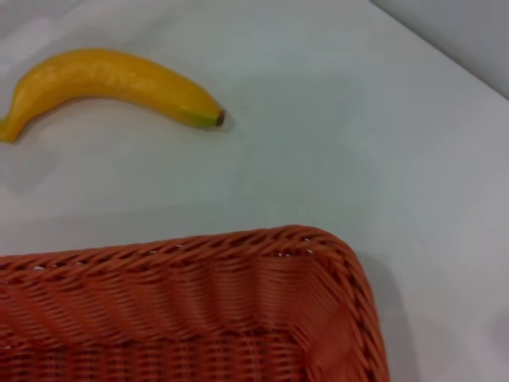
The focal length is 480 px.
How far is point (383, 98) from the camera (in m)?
0.386
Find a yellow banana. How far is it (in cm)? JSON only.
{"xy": [110, 79], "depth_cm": 37.2}
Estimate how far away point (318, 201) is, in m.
0.353
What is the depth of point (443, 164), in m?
0.361
